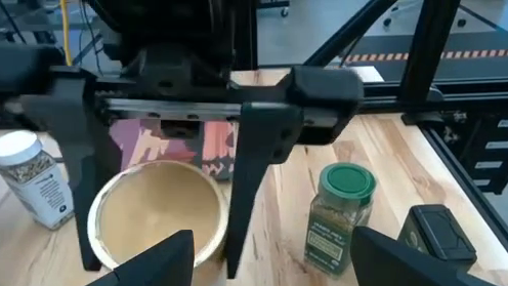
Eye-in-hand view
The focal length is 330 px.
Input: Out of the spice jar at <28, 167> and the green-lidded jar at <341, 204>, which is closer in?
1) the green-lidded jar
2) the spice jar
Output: 1)
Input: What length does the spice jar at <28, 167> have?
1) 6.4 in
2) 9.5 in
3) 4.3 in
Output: 3)
